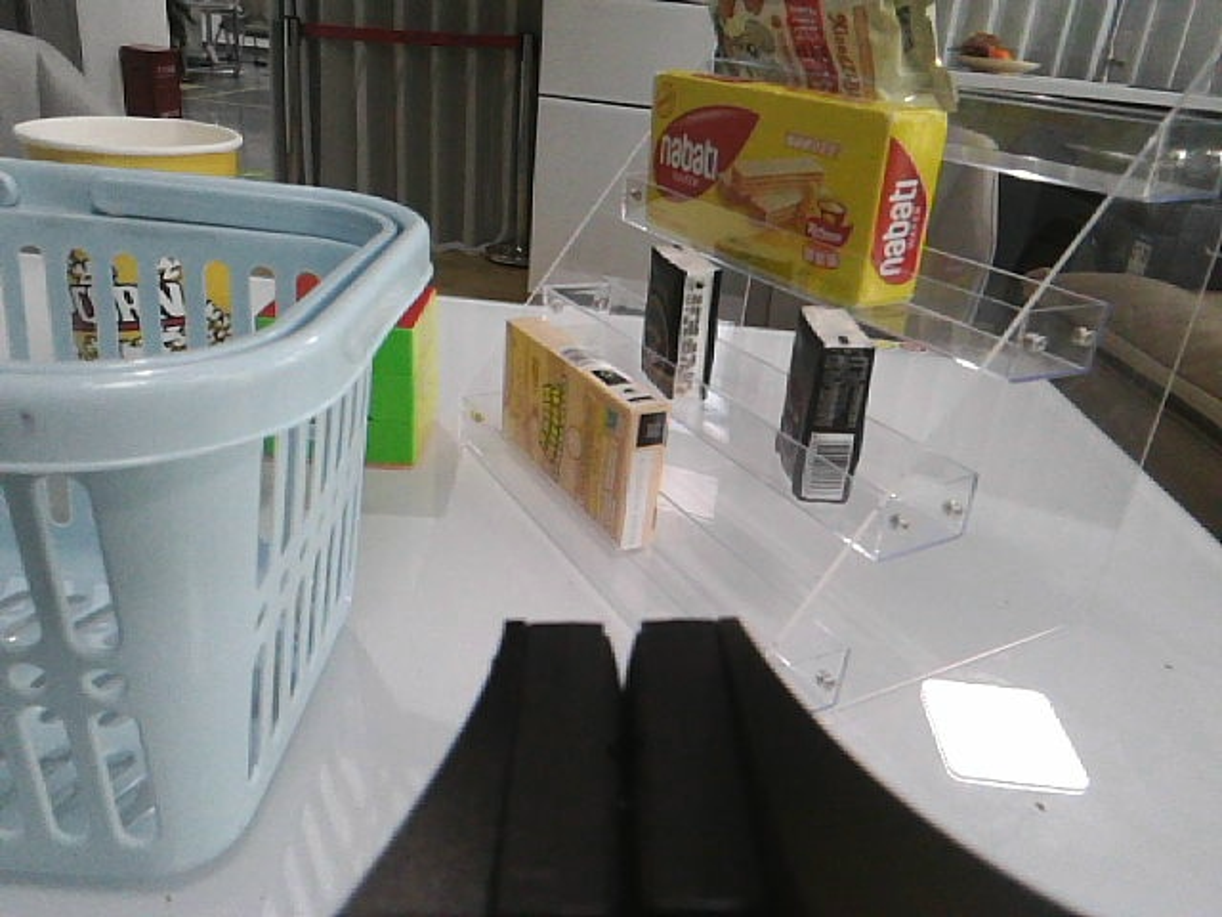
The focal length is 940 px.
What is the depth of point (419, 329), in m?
0.556
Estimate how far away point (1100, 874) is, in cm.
34.0
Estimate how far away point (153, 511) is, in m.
0.224
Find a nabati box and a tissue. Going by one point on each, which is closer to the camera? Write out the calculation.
Nabati box: pixel (793, 172), depth ≈ 47.2 cm
Tissue: pixel (825, 407), depth ≈ 39.5 cm
Comparison: 39.5 < 47.2
Closer: tissue
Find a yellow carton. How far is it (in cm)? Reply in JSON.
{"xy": [583, 447], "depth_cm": 51.5}
